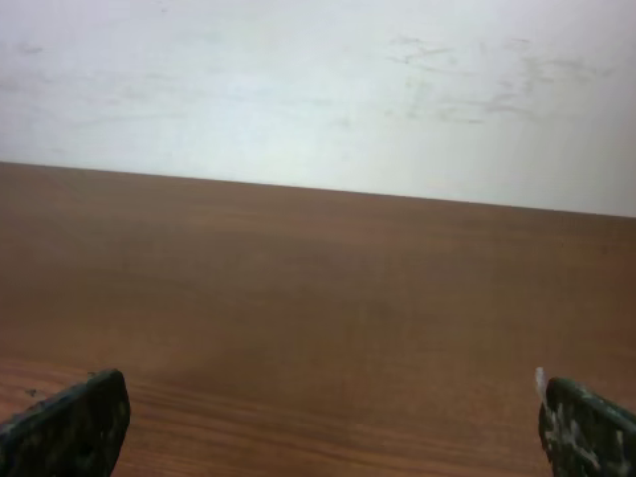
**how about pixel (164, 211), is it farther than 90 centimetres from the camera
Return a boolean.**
False

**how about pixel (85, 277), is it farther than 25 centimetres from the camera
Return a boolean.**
True

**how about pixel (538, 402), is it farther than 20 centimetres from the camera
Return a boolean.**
True

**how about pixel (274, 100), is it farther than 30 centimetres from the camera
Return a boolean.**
True

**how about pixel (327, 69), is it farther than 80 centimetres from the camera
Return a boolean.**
False

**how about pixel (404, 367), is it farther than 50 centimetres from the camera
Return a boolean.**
False

